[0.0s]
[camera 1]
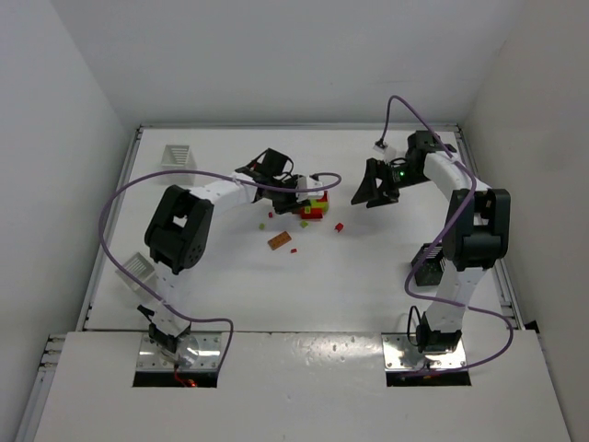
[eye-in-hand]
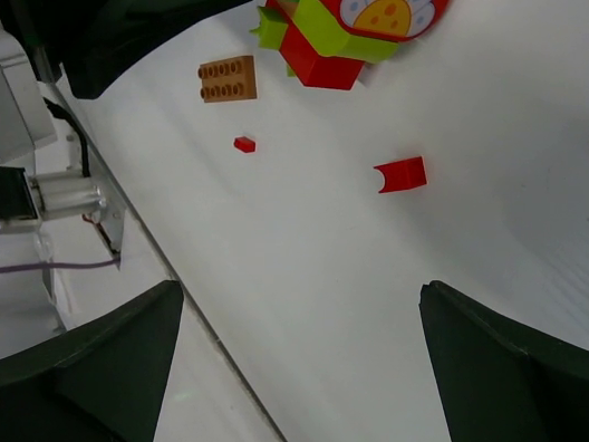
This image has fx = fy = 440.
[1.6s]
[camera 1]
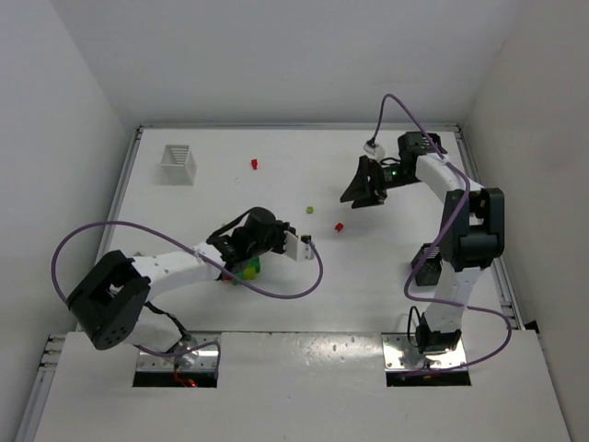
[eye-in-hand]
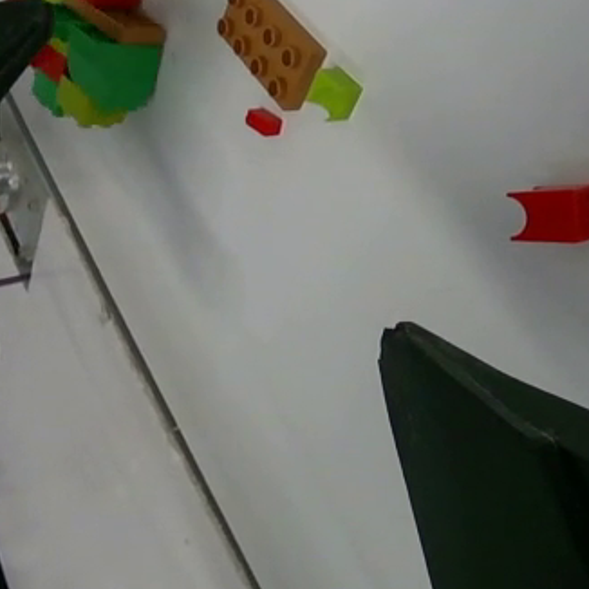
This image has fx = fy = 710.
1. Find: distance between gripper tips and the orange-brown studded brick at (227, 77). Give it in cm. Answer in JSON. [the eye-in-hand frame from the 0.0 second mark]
{"estimate_cm": 24.6}
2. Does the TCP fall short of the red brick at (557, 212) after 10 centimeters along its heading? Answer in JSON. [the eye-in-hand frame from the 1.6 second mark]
{"estimate": false}
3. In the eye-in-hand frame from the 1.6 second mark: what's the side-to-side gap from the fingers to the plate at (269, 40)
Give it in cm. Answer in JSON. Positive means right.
{"right_cm": 3.7}
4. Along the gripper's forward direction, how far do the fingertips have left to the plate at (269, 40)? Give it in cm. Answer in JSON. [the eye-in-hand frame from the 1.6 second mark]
{"estimate_cm": 19.6}
